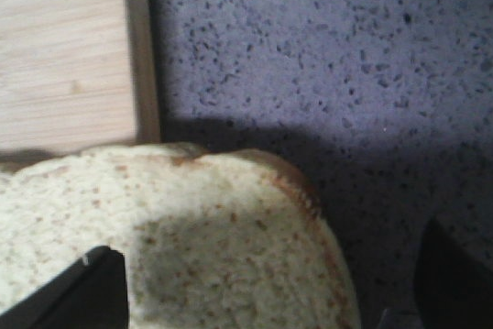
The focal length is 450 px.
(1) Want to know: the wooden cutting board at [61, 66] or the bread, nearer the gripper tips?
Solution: the bread
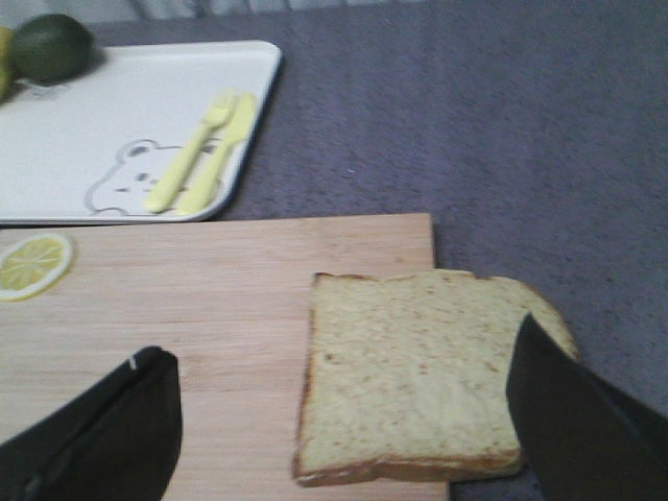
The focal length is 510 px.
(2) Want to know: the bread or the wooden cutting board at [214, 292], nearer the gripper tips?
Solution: the bread
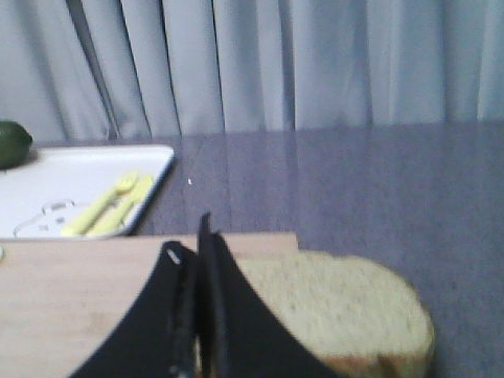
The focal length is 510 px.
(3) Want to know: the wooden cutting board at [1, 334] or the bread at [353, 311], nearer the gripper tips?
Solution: the bread
